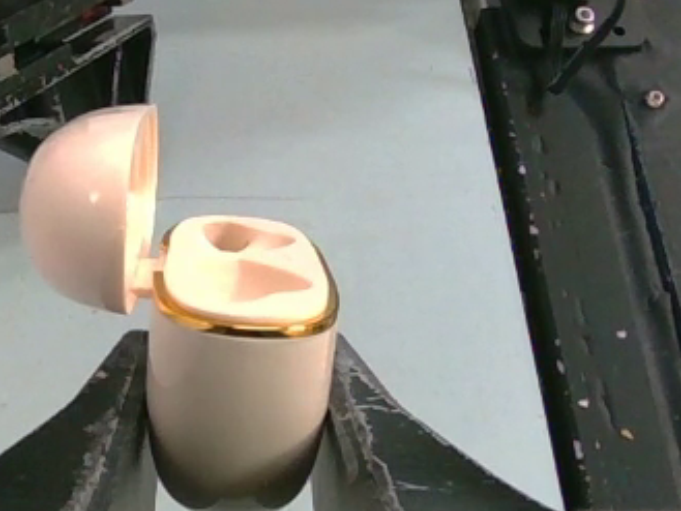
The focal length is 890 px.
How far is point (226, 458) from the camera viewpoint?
10.2cm

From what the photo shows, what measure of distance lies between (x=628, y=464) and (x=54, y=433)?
333 mm

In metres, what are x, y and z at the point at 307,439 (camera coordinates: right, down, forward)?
(-0.004, 0.022, 0.107)

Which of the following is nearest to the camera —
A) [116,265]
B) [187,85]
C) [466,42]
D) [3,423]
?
[116,265]

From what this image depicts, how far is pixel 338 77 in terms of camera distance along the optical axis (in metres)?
0.452

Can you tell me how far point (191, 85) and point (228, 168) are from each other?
51mm

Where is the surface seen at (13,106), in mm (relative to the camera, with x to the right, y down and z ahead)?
(-110, -50, 290)

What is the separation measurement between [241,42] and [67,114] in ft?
0.466

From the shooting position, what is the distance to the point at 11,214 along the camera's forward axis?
39.7 cm

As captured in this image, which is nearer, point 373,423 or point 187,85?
point 373,423

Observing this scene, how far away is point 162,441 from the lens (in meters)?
0.106

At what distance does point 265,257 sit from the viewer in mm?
110

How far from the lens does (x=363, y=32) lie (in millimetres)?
466

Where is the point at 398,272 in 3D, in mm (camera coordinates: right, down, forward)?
(25, 7, 412)

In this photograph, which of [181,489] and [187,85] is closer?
[181,489]

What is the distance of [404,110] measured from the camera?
1.473ft

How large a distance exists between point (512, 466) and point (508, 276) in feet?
0.285

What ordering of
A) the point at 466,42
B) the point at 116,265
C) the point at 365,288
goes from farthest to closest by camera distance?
1. the point at 466,42
2. the point at 365,288
3. the point at 116,265

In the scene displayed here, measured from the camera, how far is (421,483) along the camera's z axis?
8.7 centimetres

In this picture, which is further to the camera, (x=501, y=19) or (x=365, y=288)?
(x=501, y=19)

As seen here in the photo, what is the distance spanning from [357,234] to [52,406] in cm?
15.6

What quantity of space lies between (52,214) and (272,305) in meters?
0.027

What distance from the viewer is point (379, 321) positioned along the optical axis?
0.401 m
